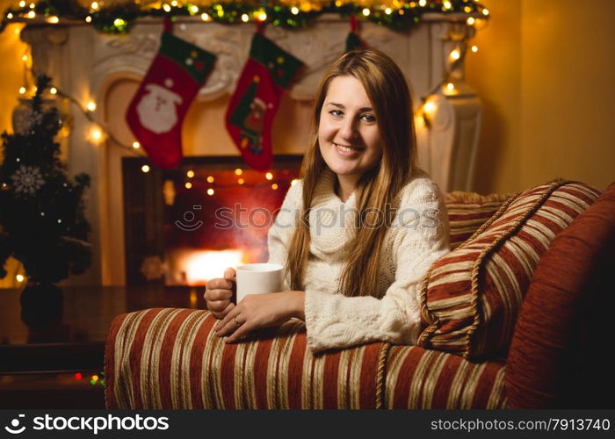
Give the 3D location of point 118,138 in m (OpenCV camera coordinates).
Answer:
(-1.05, -0.45, 3.13)

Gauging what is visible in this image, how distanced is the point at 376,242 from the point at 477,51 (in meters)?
2.20

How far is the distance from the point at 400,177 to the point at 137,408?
784 mm

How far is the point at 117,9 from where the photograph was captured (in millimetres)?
2803

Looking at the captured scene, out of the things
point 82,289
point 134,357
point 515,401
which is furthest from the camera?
point 82,289

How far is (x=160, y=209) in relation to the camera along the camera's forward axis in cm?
324

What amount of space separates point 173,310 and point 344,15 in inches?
84.6

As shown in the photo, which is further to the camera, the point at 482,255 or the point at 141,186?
the point at 141,186

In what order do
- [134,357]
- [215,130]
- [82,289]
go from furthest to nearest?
[215,130] > [82,289] > [134,357]

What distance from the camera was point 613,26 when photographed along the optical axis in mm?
2342

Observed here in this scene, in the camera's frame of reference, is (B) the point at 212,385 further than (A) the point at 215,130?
No

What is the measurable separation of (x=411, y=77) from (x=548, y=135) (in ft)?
2.54

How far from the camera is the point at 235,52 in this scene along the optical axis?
9.56 feet

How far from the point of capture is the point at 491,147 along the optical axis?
10.6ft

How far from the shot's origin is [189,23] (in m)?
2.89

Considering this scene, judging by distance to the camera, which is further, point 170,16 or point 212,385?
point 170,16

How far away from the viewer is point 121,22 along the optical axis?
282cm

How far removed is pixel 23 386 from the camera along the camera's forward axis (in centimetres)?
201

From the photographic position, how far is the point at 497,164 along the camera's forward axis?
3230 mm

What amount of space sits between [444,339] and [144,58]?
243 centimetres

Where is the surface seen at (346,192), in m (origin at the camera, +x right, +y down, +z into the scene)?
(0.11, -0.07, 1.53)

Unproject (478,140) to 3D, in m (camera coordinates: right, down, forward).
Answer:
(0.93, -0.43, 3.06)

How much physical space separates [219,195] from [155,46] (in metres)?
0.87
